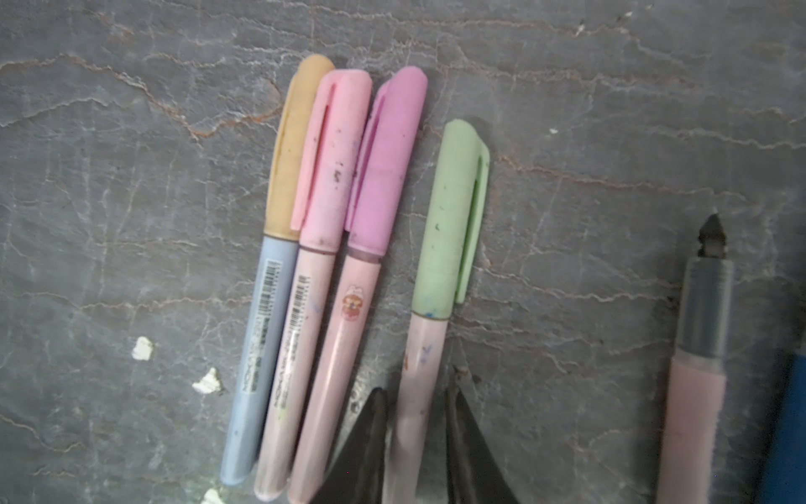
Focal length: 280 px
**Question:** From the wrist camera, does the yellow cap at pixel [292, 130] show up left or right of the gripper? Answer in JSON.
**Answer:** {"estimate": "left"}

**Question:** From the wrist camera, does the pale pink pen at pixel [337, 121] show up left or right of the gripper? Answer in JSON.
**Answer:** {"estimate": "left"}

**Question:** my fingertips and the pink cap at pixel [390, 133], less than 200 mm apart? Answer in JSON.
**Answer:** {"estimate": true}

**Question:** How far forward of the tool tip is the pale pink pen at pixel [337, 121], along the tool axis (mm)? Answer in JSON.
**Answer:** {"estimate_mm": 35}

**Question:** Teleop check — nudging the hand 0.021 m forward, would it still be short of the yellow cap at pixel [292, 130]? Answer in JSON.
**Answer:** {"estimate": true}

